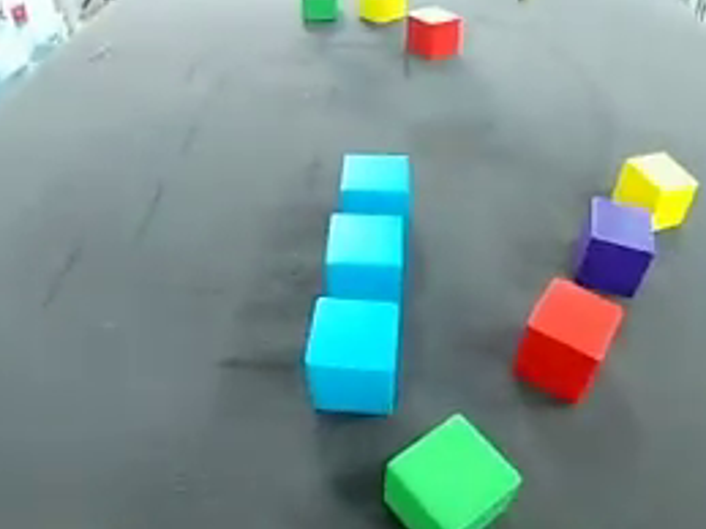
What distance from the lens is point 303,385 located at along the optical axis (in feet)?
0.712

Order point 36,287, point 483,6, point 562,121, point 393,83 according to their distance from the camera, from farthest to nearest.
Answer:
point 483,6 > point 393,83 > point 562,121 > point 36,287

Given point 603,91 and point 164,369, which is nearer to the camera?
point 164,369

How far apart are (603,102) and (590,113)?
0.027 meters

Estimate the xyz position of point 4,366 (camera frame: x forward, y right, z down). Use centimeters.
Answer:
(22.5, -16.0, 4.1)

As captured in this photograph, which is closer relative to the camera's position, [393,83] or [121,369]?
[121,369]

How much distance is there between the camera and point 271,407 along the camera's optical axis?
210 millimetres

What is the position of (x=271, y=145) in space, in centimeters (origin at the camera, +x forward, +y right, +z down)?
(33.6, -4.8, -7.1)

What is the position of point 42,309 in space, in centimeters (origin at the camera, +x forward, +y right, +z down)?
(24.9, -15.0, 1.7)

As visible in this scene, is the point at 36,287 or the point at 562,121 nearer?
the point at 36,287

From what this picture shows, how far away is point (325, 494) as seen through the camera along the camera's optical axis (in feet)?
0.606

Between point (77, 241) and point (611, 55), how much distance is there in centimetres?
44.2

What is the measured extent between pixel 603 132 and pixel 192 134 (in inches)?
10.52

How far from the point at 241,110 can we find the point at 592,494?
30.8 centimetres

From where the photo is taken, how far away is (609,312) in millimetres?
202

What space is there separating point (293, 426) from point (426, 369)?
57 mm

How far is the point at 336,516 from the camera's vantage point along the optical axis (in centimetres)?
17.9

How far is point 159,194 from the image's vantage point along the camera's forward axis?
1.004ft

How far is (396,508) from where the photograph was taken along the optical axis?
0.565 feet

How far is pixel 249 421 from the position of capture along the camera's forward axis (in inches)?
8.10

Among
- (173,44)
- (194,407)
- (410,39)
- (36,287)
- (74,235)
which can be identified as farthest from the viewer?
(173,44)

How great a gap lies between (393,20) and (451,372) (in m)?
0.366

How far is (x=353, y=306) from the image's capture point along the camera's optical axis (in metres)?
0.206
